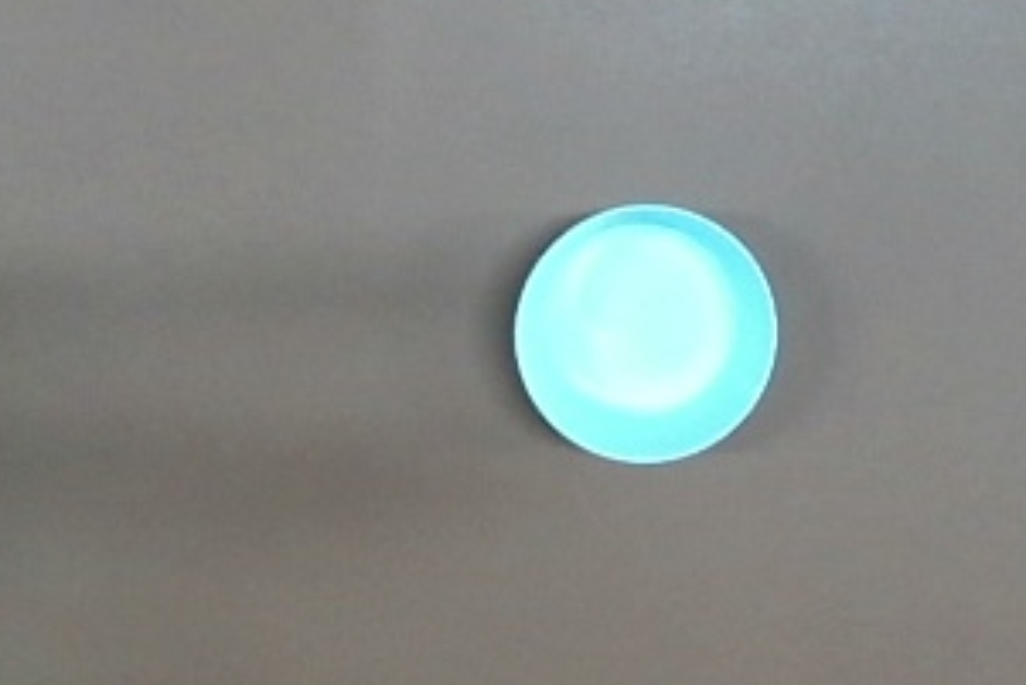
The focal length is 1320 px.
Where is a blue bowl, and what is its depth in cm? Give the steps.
Location: (645, 325)
Endpoints: (516, 333), (775, 333)
Span in the image = 775 - 516 = 259 px
Physical span ≈ 12.0 cm
Distance = focal length · physical span / span in the image = 1320 · 12.0 / 259 = 61.2 cm
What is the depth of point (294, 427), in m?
0.647
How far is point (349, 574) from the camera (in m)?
0.658
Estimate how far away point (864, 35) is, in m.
0.617
